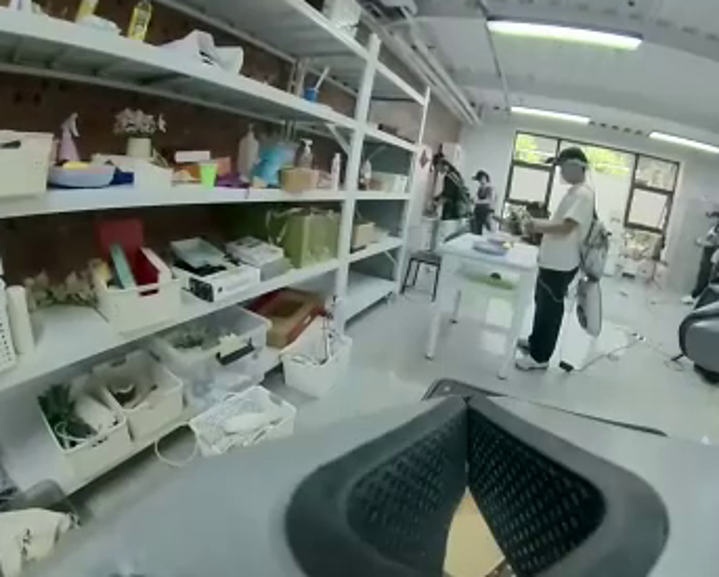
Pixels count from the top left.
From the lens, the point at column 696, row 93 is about 1.74m away.
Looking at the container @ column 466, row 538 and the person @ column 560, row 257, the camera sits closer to the container.
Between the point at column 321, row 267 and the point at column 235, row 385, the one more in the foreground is the point at column 235, row 385.
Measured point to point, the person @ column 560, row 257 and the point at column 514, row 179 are 3.91m apart.
